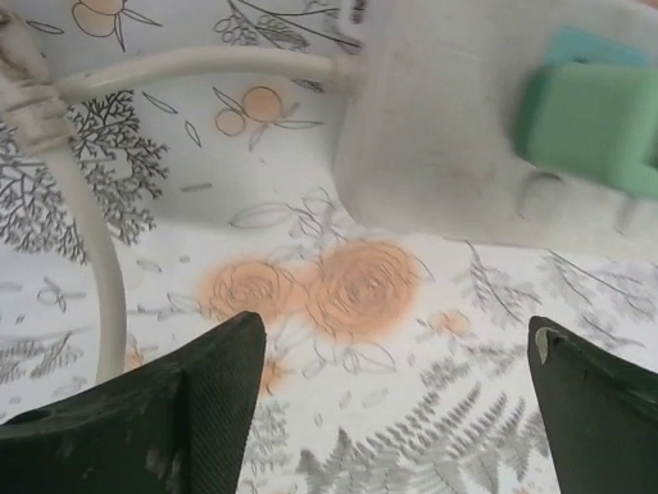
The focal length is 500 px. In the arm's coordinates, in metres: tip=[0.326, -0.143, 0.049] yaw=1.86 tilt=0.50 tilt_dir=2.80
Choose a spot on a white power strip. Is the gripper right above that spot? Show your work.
White power strip: pixel (459, 23)
Spot straight below the gripper: (358, 260)
Gap right in the picture ≈ 0.020 m
Gap up in the picture ≈ 0.081 m
Picture right, in the arm's axes = (cos(yaw), sin(yaw)) = (cos(1.86), sin(1.86)) = (-0.285, 0.958)
Picture up, in the arm's axes = (-sin(yaw), cos(yaw)) = (-0.958, -0.285)
Move = gap right × picture right + gap up × picture up = 0.020 × (-0.285, 0.958) + 0.081 × (-0.958, -0.285) = (-0.083, -0.004) m
Goal = tip + move = (0.326, -0.143) + (-0.083, -0.004) = (0.243, -0.147) m
Length of the move = √((-0.083)² + (-0.004)²) = 0.083 m
Lined up (within 0.02 m)? 0.083 ≥ 0.02, so no
